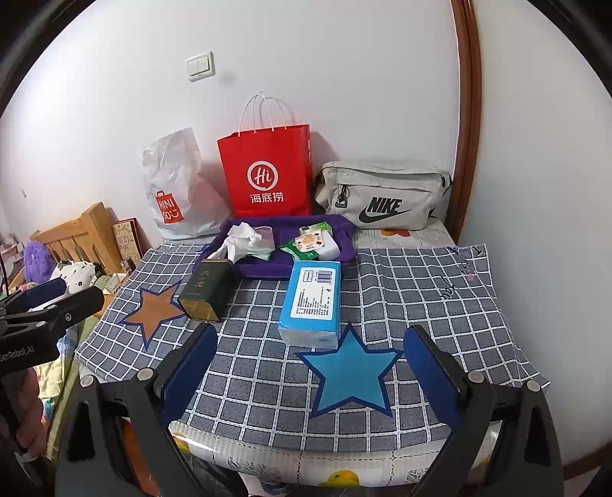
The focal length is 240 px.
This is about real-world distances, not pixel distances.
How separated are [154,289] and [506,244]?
2.938 ft

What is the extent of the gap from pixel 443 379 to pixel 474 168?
0.75m

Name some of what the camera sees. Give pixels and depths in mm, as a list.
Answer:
- purple tray [284,244]: 581 mm
- dark green tin [205,293]: 390 mm
- blue tissue pack [312,301]: 369 mm
- checked cloth [402,290]: 443 mm

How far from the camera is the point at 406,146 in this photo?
612 mm

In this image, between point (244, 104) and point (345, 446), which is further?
point (244, 104)

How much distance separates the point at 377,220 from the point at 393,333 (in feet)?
1.09

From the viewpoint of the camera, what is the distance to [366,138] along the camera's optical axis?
0.61 m

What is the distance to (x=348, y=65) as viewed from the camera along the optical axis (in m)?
0.48

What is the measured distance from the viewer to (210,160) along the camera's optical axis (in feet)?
2.19

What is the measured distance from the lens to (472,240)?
63.2 cm

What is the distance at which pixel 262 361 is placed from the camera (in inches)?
13.58

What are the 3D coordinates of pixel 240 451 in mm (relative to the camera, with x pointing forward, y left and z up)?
(233, 96, -262)

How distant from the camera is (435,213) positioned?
73.0cm

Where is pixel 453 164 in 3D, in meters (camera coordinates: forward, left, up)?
(0.622, -0.465, 0.313)

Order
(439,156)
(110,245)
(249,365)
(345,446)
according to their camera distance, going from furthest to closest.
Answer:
(110,245), (439,156), (249,365), (345,446)

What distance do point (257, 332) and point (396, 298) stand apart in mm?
264

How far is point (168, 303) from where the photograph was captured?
450 millimetres

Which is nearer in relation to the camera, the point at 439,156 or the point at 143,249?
the point at 439,156
